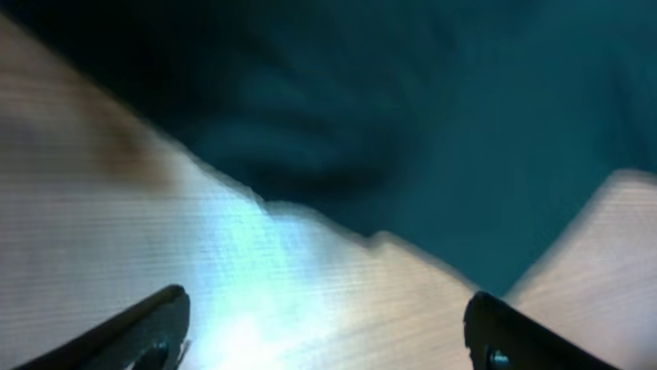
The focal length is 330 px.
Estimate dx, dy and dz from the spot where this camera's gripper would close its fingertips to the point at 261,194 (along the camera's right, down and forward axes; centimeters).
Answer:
(-2.5, -3.0, 3.2)

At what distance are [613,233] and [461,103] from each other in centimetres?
17.7

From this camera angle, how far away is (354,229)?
15.0cm

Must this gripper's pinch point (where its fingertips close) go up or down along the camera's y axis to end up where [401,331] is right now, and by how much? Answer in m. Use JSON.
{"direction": "down", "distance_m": 0.053}

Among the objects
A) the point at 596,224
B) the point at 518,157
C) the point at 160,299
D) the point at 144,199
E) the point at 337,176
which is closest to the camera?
the point at 160,299

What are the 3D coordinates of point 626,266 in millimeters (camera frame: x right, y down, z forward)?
(228, 62, 253)

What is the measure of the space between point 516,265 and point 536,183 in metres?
0.06

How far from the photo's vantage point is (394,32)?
0.12 meters

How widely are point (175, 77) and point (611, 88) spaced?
19.6cm

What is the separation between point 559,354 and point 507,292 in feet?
0.58

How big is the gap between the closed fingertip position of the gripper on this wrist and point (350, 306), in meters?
0.08

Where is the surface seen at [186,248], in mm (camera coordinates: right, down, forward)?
(-55, 24, 128)

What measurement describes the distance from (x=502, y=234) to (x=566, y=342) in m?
0.13

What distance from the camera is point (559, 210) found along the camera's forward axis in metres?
0.19

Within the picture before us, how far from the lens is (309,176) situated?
13.0 centimetres

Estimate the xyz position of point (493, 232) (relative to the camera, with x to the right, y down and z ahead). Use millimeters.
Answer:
(90, 26, 183)

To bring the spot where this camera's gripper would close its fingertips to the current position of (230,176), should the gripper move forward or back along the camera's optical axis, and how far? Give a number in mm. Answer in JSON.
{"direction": "forward", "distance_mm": 25}

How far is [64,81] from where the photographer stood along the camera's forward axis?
9.2 cm

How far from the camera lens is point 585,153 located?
17.8 centimetres

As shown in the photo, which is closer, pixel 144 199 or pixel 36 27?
pixel 36 27

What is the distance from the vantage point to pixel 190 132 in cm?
10.9

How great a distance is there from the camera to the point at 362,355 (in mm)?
195

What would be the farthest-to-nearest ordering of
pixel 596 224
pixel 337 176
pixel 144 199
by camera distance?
pixel 596 224, pixel 337 176, pixel 144 199

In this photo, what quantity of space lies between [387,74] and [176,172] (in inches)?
3.25

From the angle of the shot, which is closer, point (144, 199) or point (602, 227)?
point (144, 199)

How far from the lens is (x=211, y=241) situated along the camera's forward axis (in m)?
0.13

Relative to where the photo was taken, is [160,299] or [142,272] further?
[142,272]
